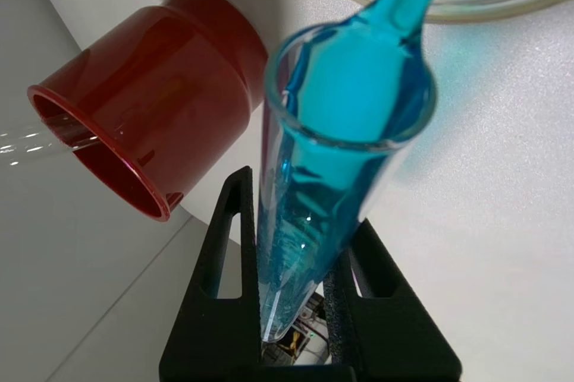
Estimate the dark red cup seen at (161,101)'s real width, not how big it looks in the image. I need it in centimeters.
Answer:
7.3
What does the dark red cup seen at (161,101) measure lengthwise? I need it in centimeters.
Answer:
11.6
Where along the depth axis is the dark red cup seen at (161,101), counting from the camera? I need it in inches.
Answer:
6.1
